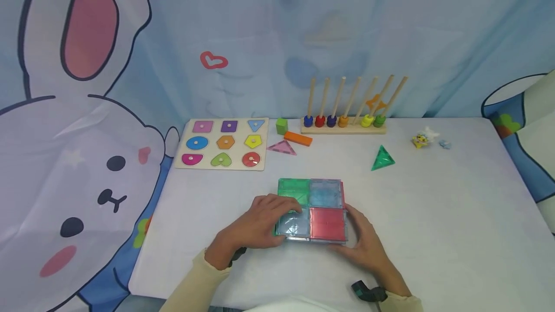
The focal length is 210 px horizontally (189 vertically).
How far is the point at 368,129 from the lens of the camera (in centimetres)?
65.4

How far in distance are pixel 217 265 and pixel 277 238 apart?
127 millimetres

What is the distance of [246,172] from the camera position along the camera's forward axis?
648mm

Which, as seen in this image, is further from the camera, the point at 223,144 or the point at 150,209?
the point at 223,144

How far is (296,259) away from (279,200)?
18.2 cm

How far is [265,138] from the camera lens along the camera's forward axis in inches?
27.22

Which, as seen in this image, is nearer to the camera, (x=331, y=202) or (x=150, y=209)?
(x=331, y=202)

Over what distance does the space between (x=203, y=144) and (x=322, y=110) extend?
16.20 inches

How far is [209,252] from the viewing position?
15.46 inches

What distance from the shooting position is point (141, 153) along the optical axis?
533 mm

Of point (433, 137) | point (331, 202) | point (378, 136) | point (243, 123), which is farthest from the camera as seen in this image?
point (243, 123)

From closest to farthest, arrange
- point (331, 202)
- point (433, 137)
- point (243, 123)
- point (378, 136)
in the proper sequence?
point (331, 202), point (433, 137), point (378, 136), point (243, 123)

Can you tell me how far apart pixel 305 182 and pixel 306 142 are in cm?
19.1

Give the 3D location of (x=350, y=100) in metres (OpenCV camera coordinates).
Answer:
(0.223, -0.172, 0.577)

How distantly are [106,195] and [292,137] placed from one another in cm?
51.4

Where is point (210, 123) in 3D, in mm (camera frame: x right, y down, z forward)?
(-220, -130, 757)

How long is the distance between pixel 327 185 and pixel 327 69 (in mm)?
324

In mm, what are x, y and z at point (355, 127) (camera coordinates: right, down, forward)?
(273, -98, 661)

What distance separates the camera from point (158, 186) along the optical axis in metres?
0.621

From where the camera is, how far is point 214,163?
0.668 metres

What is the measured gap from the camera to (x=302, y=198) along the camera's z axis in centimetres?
50.6

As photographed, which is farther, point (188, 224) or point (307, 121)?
point (307, 121)

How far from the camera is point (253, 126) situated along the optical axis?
72.5 cm
